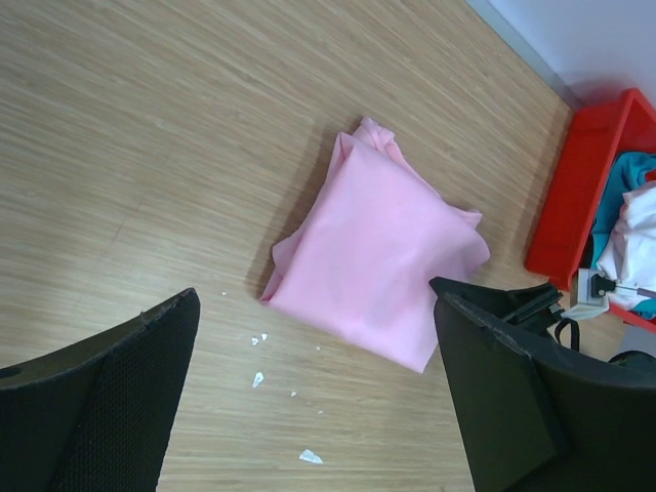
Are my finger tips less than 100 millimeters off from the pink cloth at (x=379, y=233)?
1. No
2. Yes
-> 1.
